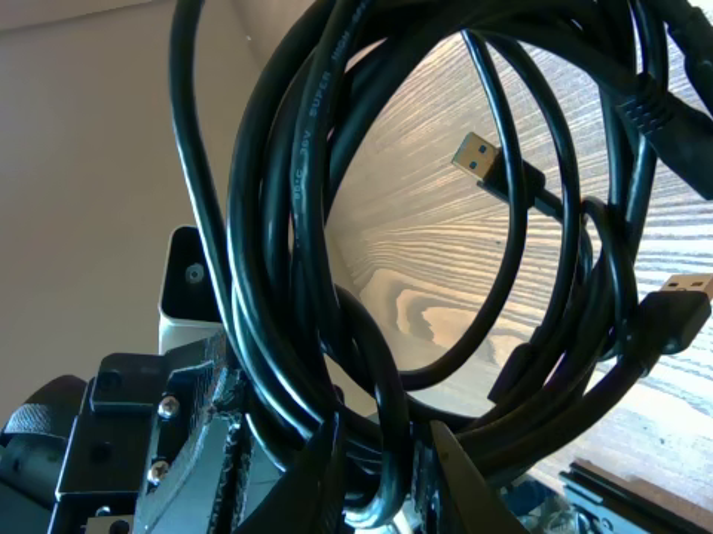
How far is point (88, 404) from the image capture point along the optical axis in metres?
0.175

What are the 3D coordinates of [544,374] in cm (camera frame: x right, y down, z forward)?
(4.9, 2.8, 12.2)

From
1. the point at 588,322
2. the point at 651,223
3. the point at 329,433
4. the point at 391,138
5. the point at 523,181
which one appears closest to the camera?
the point at 329,433

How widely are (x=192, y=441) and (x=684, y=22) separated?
0.517 feet

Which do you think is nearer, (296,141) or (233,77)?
(296,141)

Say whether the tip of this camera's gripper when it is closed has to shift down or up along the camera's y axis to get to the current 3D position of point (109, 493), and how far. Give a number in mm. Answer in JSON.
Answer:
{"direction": "down", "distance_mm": 41}

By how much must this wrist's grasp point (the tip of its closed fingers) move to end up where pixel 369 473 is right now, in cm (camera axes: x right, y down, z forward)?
(-0.3, 0.9, 0.6)

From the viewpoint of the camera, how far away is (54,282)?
63.0 cm

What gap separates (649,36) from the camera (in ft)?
0.356

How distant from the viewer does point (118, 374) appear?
17.6cm

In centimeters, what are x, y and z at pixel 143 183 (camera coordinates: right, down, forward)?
(-28.4, -11.2, 65.9)

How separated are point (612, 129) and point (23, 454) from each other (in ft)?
0.889

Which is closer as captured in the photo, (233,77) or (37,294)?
(37,294)

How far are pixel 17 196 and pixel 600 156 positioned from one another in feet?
2.158

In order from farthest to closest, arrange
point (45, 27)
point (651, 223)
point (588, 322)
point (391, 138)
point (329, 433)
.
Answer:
point (45, 27), point (391, 138), point (651, 223), point (588, 322), point (329, 433)

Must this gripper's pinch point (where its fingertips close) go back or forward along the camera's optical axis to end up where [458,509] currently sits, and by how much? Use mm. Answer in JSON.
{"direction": "back", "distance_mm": 35}

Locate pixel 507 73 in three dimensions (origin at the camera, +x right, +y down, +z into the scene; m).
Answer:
(0.094, -0.120, 0.291)

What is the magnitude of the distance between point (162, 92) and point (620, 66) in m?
0.670

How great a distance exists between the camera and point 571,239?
140mm

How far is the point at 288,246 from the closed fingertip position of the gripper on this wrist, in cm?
4.3

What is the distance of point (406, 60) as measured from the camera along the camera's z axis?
0.302ft

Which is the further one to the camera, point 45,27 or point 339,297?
point 45,27

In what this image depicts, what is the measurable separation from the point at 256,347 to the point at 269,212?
2.9cm

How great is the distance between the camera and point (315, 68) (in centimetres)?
8.7

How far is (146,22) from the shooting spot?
652mm

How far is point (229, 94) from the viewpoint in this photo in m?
0.689

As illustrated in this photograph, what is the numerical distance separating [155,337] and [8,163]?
0.277 m
